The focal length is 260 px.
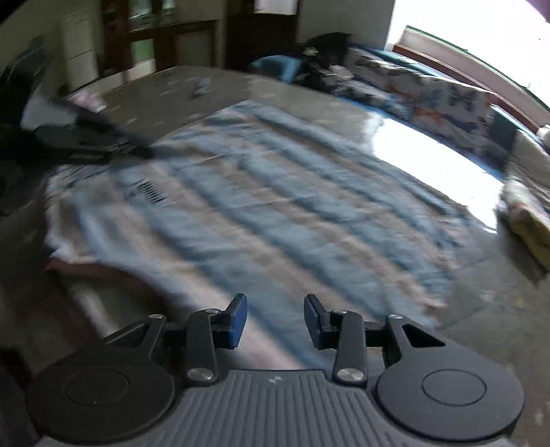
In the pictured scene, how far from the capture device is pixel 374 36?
55.12 inches

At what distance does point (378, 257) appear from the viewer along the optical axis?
22.9 cm

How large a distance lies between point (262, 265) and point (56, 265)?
19.3cm

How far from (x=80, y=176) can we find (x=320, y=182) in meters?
0.327

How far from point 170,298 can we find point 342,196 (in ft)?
0.689

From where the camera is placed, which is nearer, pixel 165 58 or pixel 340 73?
pixel 340 73

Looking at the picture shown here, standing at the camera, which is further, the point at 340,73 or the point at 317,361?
the point at 340,73

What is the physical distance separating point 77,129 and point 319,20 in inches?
87.55

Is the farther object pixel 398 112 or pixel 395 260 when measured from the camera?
pixel 398 112

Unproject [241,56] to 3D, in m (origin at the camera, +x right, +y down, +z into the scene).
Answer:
(-0.355, -1.952, 2.246)

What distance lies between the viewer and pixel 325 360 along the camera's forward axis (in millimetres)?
166

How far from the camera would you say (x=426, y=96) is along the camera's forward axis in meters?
1.294

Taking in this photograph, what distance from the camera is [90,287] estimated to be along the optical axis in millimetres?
179

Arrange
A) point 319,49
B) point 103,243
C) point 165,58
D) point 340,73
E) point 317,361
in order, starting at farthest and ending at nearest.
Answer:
point 165,58
point 319,49
point 340,73
point 103,243
point 317,361

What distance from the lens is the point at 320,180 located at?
0.299m

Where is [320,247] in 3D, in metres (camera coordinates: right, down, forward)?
(0.041, 0.009, 0.232)

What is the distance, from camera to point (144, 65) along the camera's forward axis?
10.166 feet

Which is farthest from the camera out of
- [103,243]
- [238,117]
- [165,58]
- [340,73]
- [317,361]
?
[165,58]

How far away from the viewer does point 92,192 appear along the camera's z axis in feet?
0.838

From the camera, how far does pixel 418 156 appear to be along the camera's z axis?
381 millimetres

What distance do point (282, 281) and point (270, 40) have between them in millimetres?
2651

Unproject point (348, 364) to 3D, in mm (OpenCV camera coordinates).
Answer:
(20, 34, 60)

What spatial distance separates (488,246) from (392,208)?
6.57 inches
